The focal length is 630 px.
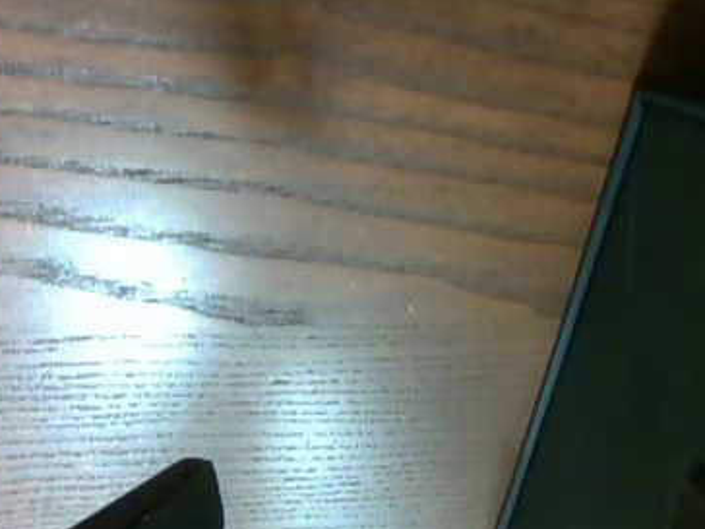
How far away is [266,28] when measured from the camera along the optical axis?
142 mm

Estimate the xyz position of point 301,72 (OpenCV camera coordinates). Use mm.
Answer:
(-11, -44, 147)

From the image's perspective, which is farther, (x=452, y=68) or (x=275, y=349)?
(x=275, y=349)

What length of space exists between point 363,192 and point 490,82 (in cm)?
4.2

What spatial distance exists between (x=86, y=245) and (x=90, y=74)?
0.131ft

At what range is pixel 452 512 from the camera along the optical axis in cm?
21.3

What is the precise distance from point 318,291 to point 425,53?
2.63 inches

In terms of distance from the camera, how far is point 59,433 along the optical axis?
7.14 inches

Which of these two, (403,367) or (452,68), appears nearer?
(452,68)

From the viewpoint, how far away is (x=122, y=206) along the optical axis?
0.512 ft

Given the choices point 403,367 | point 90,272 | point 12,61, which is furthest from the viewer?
point 403,367

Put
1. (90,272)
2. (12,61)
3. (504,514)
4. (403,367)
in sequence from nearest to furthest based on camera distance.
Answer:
(12,61) → (90,272) → (403,367) → (504,514)

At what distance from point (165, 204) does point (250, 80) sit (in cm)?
3.6

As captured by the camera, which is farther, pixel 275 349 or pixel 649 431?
pixel 275 349

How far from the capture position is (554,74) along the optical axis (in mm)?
152

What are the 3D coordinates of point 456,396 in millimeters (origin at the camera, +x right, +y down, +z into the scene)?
(32, 41, 192)

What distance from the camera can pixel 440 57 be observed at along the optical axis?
14.8cm

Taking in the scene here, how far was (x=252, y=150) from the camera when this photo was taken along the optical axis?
0.503 ft

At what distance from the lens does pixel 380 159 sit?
0.516ft

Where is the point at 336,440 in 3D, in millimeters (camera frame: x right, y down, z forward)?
(-4, 54, 194)

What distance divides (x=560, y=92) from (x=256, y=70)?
74 mm

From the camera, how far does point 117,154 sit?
151 mm

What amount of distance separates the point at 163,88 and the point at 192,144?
0.013 metres
